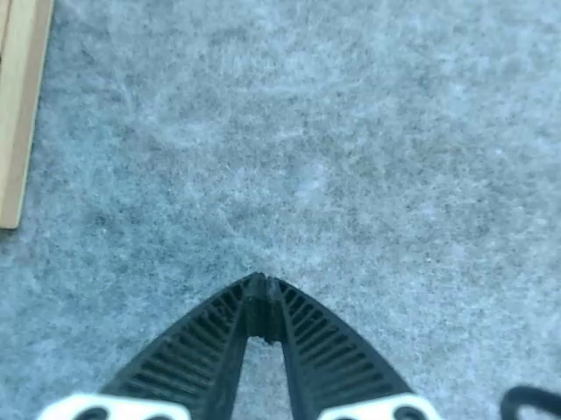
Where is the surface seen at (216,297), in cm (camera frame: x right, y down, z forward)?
(-2.1, 2.5, 11.1)

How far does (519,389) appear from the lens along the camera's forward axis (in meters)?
0.12

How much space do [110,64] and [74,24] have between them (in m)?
0.02

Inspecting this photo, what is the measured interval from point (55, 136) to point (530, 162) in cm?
16.5

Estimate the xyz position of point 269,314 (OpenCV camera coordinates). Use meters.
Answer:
(-0.006, 0.030, 0.113)

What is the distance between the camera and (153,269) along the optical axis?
134mm

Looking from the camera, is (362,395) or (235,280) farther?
(235,280)

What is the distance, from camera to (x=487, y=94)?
5.31 inches

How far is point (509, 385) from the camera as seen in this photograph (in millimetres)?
125

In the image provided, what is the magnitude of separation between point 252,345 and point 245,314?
0.02 m

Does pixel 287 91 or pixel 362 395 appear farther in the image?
pixel 287 91

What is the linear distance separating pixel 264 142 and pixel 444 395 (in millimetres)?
101

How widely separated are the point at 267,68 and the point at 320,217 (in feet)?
0.18

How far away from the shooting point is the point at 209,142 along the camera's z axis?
0.14m

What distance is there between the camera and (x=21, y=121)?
134 millimetres

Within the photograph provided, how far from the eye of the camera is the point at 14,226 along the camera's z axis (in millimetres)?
135

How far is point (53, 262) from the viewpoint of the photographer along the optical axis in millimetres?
136

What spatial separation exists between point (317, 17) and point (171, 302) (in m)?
0.11

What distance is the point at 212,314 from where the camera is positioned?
106mm

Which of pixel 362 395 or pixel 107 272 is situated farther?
pixel 107 272

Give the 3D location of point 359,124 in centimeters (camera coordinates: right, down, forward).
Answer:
(2.4, -3.0, 13.6)
